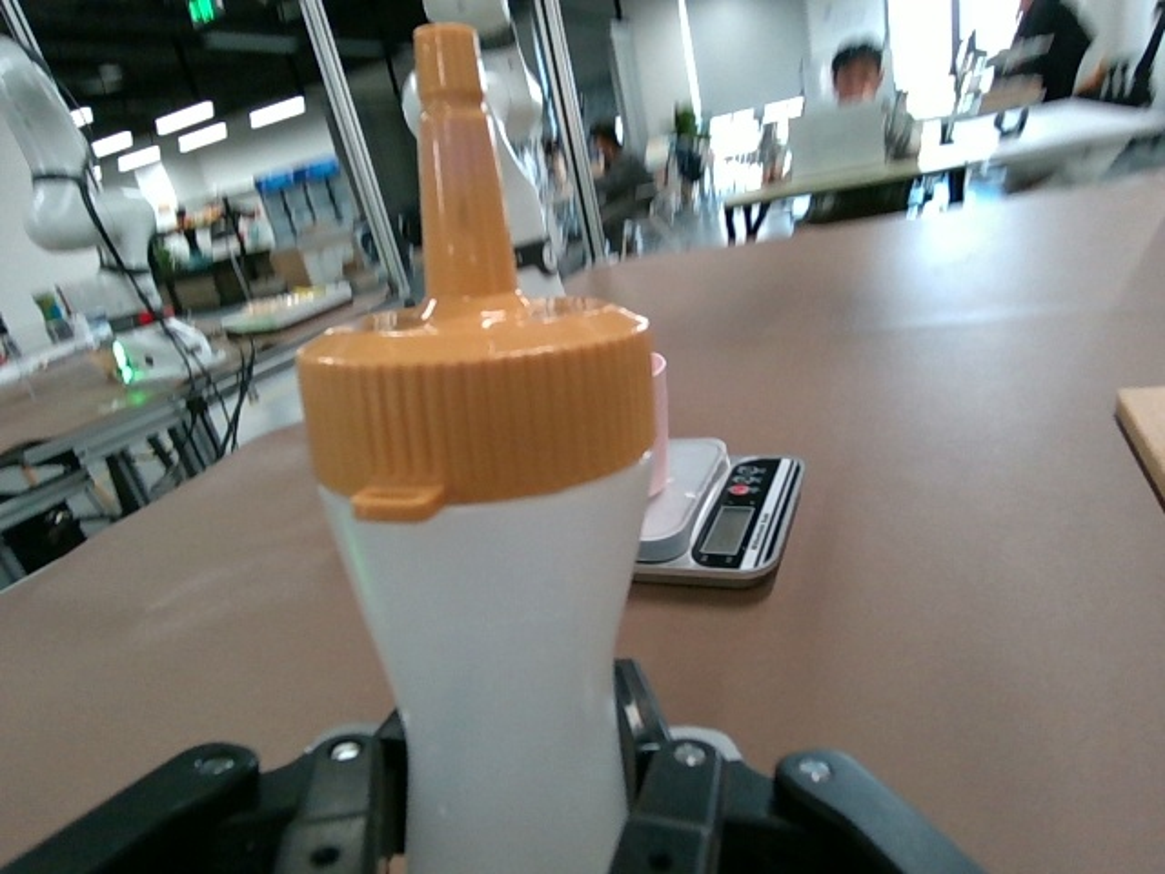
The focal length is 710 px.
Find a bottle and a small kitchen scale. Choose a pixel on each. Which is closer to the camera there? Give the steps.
Bottle: at (479, 417), depth ≈ 7.9 cm
Small kitchen scale: at (718, 523), depth ≈ 43.9 cm
Depths: 7.9 < 43.9
Closer to the camera: bottle
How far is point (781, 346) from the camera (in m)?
0.81
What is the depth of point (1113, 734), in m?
0.27
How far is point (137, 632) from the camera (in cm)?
50.3
